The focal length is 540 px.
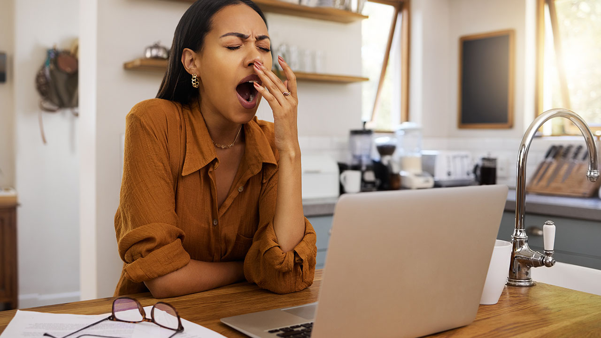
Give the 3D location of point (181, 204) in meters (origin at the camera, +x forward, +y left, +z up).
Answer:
(1.39, 0.31, -0.09)

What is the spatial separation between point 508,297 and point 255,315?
56 centimetres

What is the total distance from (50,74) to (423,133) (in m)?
2.85

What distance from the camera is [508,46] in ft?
12.9

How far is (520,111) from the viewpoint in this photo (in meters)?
3.87

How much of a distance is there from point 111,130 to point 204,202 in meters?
1.60

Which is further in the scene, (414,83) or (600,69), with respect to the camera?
(414,83)

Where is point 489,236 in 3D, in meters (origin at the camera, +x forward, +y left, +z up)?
(0.89, -0.31, -0.11)

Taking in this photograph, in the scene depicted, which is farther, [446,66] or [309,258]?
[446,66]

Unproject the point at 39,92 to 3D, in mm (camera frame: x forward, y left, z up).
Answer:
(4043, 1945, 572)

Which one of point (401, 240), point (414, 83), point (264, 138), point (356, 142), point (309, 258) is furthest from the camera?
point (414, 83)

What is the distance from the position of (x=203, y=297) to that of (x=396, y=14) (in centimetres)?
368

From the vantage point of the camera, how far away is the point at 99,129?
2.79 metres

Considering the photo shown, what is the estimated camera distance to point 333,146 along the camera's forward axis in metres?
3.61

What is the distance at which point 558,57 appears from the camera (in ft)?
12.3

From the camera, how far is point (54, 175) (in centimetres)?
419

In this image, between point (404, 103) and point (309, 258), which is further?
point (404, 103)

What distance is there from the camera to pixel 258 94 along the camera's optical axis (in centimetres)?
139

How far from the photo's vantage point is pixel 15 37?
3.96m

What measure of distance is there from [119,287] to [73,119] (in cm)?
325

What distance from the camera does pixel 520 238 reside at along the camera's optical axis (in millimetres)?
1259

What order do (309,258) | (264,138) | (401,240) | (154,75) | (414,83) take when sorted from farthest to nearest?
(414,83)
(154,75)
(264,138)
(309,258)
(401,240)

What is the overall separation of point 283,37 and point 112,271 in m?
1.69
